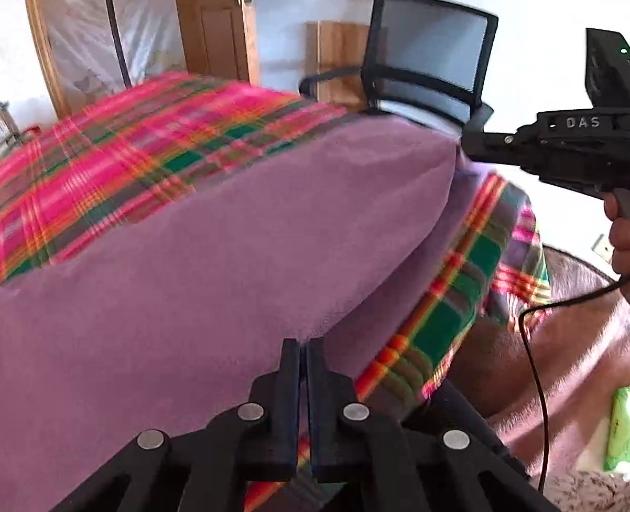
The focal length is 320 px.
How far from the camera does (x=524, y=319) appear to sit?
0.33 metres

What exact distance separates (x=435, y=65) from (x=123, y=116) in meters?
0.93

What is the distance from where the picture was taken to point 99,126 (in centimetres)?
40.5

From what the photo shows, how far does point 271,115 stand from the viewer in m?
0.36

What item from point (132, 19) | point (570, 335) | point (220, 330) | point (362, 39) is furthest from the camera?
point (132, 19)

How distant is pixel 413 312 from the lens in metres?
0.18

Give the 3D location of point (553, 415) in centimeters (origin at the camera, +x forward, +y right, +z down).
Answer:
(30.3, 32.3, 21.0)

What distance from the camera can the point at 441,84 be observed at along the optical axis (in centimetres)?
87.4

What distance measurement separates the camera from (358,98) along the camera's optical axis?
1202mm

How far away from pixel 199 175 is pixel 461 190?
0.23 metres

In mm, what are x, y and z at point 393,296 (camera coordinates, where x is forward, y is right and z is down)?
(178, 45, 23)

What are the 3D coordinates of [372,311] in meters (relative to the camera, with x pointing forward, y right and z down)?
(0.171, 0.031, 0.030)

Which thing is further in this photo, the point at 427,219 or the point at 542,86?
the point at 542,86

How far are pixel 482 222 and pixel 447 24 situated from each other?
91.9cm

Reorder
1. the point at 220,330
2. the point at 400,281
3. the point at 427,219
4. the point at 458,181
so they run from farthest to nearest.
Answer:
the point at 458,181, the point at 427,219, the point at 400,281, the point at 220,330

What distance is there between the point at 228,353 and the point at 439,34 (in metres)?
1.09

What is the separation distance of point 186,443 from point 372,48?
1.18 meters

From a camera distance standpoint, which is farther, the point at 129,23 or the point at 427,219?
the point at 129,23

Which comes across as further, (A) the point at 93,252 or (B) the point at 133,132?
(B) the point at 133,132

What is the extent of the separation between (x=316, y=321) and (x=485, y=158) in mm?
161

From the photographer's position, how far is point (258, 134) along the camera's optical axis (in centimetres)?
32.9

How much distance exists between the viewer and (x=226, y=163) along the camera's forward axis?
0.949 feet

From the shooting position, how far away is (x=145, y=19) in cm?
122.8
